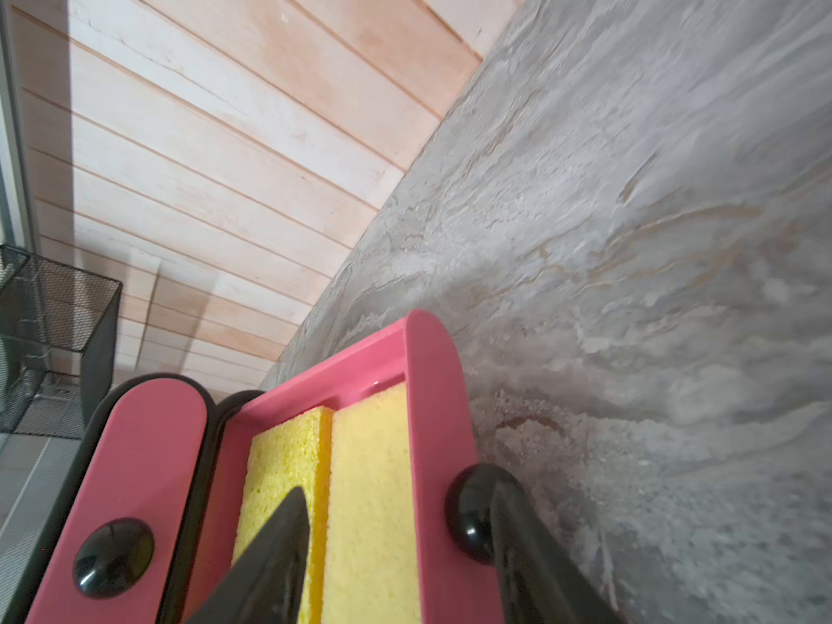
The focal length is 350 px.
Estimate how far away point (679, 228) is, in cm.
14.2
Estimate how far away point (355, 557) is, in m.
0.151
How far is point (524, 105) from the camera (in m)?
0.249
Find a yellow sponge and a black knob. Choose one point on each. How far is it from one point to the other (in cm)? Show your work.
Yellow sponge: pixel (290, 451), depth ≈ 20.8 cm
Black knob: pixel (117, 549), depth ≈ 16.9 cm
Difference across the image ≈ 7.8 cm
Depth difference = 20.8 - 16.9 = 3.9 cm
Total distance = √(difference across the image² + depth difference²) = √(7.8² + 3.9²) = 8.7 cm
